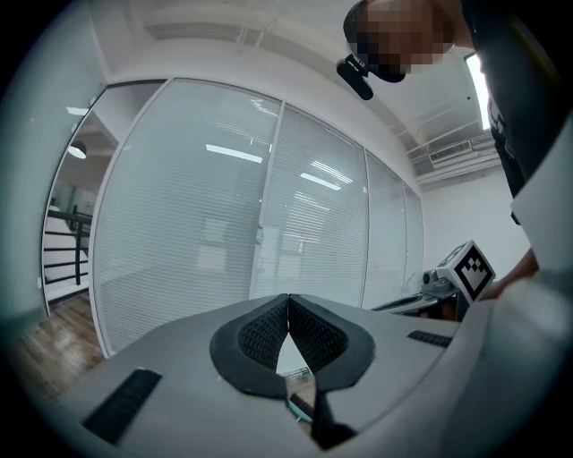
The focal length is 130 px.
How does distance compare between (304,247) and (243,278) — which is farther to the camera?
(304,247)

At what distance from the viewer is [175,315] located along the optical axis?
1.963ft

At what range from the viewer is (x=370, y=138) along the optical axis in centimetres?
159.5

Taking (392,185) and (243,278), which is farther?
(392,185)

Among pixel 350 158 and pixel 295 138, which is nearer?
pixel 295 138

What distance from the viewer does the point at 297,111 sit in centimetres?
109.0

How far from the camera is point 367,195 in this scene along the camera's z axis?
1.36 meters

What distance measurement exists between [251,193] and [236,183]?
0.370ft

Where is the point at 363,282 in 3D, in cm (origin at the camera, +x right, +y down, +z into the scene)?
(77.5, 54.4, 122.7)

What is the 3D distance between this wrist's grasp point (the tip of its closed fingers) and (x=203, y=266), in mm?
792

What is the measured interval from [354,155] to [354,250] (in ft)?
3.50

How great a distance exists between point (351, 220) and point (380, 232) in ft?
1.73

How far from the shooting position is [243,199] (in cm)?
82.8

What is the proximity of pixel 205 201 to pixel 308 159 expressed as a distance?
33.96 inches

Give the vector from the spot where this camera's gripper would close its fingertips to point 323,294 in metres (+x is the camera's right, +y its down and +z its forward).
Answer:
(0.282, 0.481, 0.909)

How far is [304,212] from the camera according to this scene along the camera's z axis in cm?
100.6

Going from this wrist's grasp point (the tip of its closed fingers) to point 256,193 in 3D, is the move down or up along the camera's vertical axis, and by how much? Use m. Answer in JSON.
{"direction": "up", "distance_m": 0.288}

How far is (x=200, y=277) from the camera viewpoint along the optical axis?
68.8cm

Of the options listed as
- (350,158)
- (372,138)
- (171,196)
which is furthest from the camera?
(372,138)

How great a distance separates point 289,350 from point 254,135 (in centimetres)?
169.2

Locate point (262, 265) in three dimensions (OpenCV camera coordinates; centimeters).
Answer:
(-16.2, 23.3, 84.8)

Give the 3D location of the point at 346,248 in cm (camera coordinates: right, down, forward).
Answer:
(52.1, 17.2, 115.3)

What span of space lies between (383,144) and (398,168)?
0.53m

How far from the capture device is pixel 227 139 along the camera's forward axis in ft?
2.65

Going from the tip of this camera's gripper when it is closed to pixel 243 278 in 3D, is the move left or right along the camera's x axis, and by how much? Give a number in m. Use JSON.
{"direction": "left", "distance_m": 0.286}

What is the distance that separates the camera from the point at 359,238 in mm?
1238

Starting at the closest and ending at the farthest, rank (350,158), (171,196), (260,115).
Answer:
(171,196)
(260,115)
(350,158)
